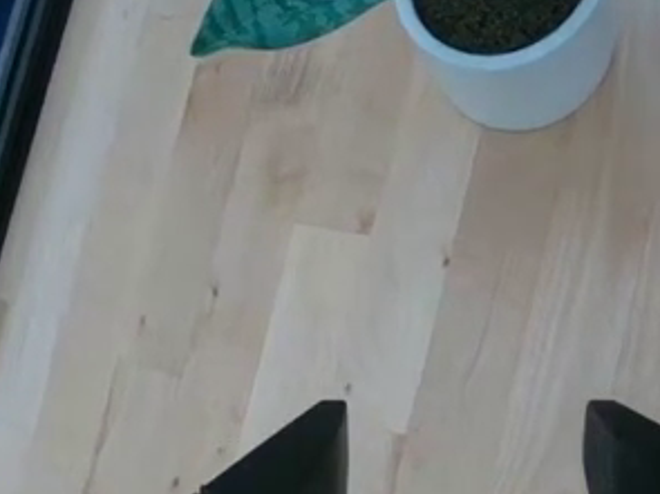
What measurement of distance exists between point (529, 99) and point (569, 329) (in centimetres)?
11.2

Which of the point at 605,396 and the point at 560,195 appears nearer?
the point at 605,396

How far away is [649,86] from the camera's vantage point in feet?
1.162

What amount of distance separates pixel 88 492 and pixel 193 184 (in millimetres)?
195

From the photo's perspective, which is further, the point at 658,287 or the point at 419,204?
the point at 419,204

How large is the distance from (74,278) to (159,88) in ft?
0.429

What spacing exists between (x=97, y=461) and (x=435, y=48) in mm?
307

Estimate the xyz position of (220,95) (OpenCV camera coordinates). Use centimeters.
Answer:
(-6.5, -9.1, 45.8)

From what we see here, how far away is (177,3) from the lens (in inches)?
19.14

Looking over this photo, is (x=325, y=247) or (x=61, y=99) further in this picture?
(x=61, y=99)

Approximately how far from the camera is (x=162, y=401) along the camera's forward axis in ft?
1.409

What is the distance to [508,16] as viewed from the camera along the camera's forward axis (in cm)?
31.7

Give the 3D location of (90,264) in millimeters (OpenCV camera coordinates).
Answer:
(-148, 13, 471)

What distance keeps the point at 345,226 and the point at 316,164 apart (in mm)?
42

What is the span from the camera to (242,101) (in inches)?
17.74

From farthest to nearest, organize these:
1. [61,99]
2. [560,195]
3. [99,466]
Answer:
[61,99] > [99,466] > [560,195]

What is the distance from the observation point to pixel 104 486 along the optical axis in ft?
1.421

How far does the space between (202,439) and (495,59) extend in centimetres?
25.9

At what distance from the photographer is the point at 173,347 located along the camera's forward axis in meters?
0.434

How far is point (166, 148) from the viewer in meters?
0.466

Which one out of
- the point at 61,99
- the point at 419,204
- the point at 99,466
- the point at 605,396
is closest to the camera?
the point at 605,396

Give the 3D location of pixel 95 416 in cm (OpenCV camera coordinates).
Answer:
(-14.1, 10.4, 44.6)

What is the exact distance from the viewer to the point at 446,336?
0.368 m
